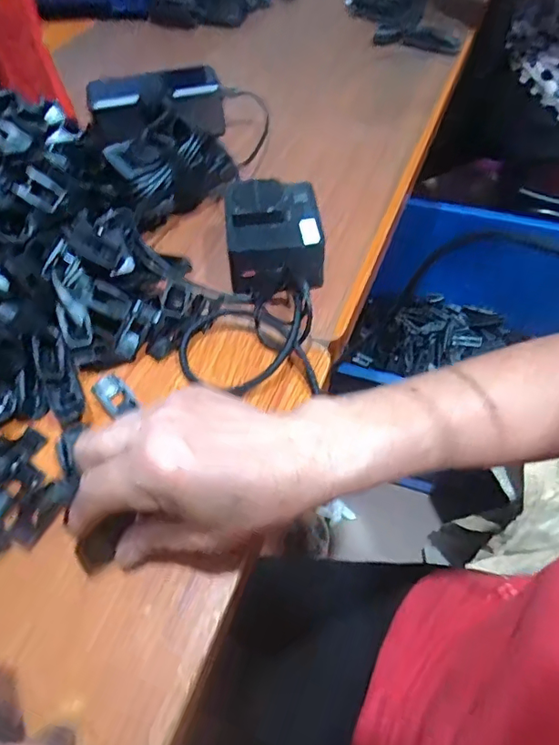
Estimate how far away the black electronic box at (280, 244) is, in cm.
39.4
